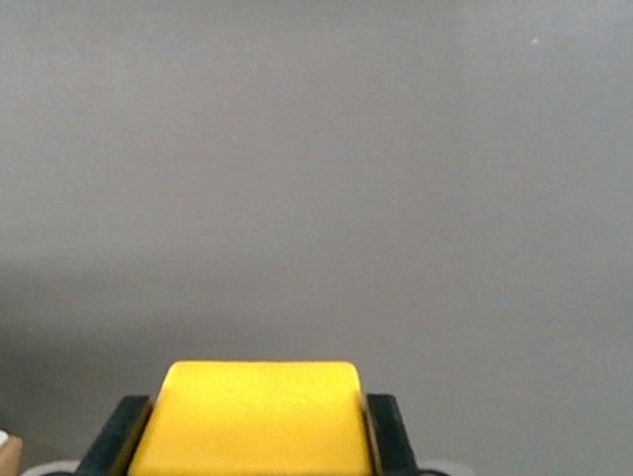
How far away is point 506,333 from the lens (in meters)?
0.627

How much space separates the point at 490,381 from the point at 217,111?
0.367 m

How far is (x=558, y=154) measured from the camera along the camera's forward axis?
582 mm

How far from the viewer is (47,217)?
61.8cm

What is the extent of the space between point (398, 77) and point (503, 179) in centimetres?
13.3

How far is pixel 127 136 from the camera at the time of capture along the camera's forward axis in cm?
59.5

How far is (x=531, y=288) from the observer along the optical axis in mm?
615

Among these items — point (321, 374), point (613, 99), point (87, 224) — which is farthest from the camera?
point (87, 224)

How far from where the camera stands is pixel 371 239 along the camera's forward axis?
60.9 cm

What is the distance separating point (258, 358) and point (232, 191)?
16.9cm

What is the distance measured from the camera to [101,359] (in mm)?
653

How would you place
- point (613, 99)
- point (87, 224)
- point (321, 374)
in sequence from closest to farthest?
point (321, 374) < point (613, 99) < point (87, 224)

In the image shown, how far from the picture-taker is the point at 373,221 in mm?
605

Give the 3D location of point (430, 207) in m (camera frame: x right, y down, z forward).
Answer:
(0.104, -0.028, 0.600)

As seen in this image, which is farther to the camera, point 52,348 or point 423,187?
point 52,348

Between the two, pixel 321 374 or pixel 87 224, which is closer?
pixel 321 374

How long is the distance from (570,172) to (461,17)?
0.555 feet

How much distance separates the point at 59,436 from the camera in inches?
26.64

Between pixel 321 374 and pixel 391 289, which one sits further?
pixel 391 289

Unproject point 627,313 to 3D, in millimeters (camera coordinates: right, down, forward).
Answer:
(289, 70, 617)

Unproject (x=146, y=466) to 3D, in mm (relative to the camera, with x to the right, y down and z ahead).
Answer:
(-33, 44, 123)

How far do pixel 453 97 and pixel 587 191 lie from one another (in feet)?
0.485

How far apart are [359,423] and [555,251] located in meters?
0.511
